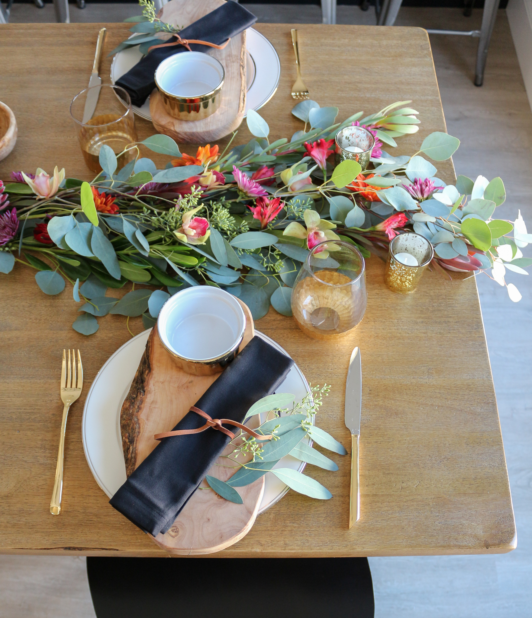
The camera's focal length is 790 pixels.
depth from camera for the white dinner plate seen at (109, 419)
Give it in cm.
92.9 centimeters
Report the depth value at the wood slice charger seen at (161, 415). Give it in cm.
91.4 centimeters
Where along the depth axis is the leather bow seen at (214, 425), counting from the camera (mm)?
877 millimeters
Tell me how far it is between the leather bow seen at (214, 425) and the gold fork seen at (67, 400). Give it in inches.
7.8 inches
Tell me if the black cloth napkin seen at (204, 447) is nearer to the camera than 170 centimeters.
Yes
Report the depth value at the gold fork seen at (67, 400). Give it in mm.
951 millimeters
